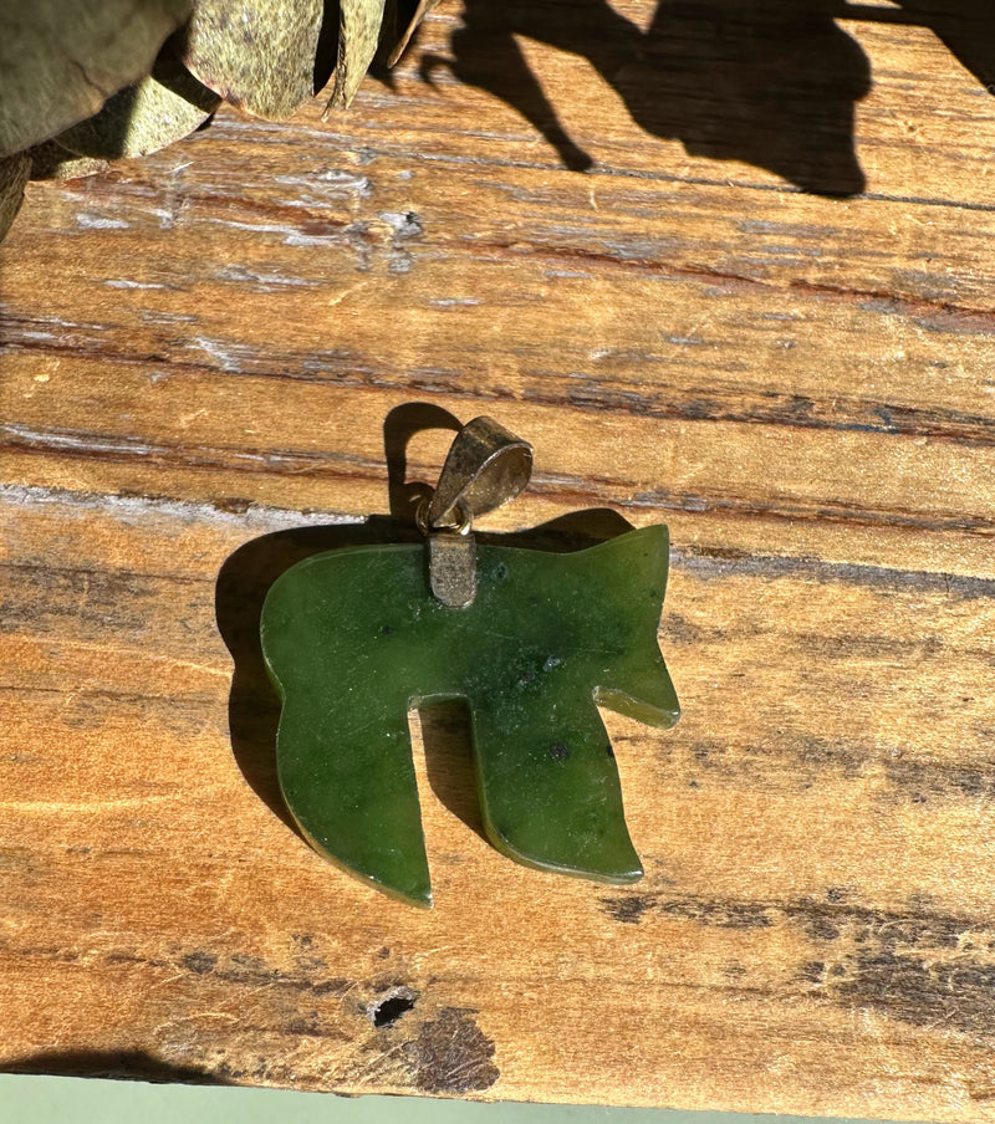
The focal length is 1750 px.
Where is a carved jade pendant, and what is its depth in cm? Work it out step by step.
Position in the image: (483, 662)
Edge pixels: (281, 721), (666, 673)
Span in the image = √((666 − 281)² + (721 − 673)²) = 388 px
Actual span ≈ 2.7 cm
Distance = focal length × actual span ÷ span in the image = 1750 × 2.7 ÷ 388 = 12.2 cm
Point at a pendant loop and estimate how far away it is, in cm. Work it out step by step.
Position in the image: (464, 499)
Edge pixels: (437, 598), (496, 422)
Span in the image = √((496 − 437)² + (598 − 422)²) = 186 px
Actual span ≈ 1.3 cm
Distance = focal length × actual span ÷ span in the image = 1750 × 1.3 ÷ 186 = 12.2 cm
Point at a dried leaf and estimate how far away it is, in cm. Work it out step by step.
Position in the image: (144, 115)
Edge pixels: (70, 151), (205, 86)
Span in the image = √((205 − 70)² + (151 − 86)²) = 150 px
Actual span ≈ 1.0 cm
Distance = focal length × actual span ÷ span in the image = 1750 × 1.0 ÷ 150 = 11.7 cm
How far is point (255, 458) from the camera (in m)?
0.129
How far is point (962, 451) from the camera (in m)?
0.133
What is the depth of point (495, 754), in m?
0.122
